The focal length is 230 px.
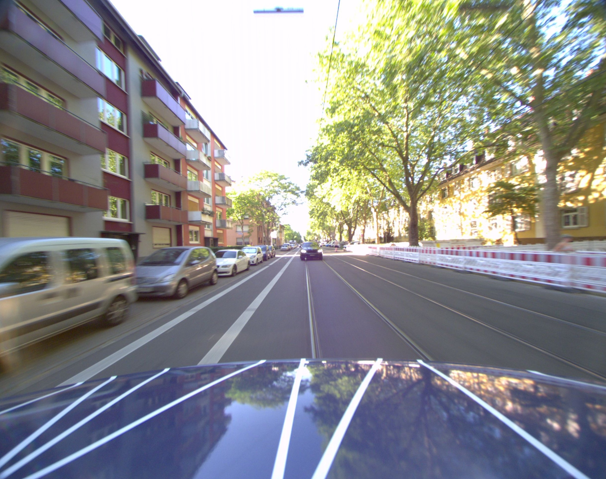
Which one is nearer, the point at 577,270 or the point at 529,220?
the point at 577,270

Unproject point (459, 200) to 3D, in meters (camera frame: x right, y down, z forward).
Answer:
(22.37, -5.52, 32.46)

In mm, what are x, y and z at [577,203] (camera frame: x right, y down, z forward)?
(22296, -2890, 18448)

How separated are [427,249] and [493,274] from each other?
7493 millimetres

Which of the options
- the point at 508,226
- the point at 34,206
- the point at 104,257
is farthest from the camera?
the point at 508,226

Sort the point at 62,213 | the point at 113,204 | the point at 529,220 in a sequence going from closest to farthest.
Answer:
the point at 62,213 < the point at 113,204 < the point at 529,220

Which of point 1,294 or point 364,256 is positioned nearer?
point 1,294

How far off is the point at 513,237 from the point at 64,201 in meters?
35.4

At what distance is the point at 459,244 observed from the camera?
15843mm

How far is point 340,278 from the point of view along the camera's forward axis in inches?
408

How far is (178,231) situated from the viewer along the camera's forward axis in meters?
19.2

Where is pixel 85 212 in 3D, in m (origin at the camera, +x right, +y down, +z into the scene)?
(-10.17, -1.26, 10.65)

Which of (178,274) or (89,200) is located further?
(89,200)

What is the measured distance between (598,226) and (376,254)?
1622 centimetres

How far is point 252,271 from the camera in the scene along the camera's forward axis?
1486cm

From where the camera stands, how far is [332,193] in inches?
1271

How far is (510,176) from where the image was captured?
24.3 meters

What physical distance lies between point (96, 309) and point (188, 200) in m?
18.4

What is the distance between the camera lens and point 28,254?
3239 mm

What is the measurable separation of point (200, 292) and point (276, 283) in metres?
2.98

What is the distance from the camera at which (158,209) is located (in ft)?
50.6

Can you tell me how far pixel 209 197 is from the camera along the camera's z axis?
22588 millimetres

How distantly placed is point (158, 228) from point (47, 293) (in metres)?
15.3
